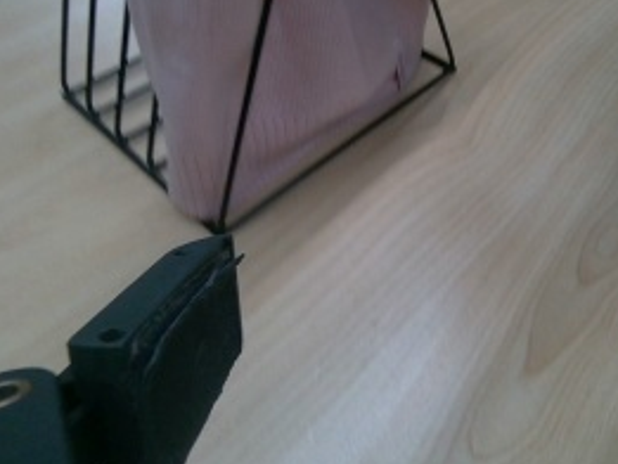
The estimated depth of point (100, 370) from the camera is 6.7 cm.
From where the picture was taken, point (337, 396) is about 20.9 cm away.
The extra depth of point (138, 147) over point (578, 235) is 6.4 cm.
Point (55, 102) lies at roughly 34.0 cm from the camera.
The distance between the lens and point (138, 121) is 32.3 cm.
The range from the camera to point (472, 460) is 18.8 cm.
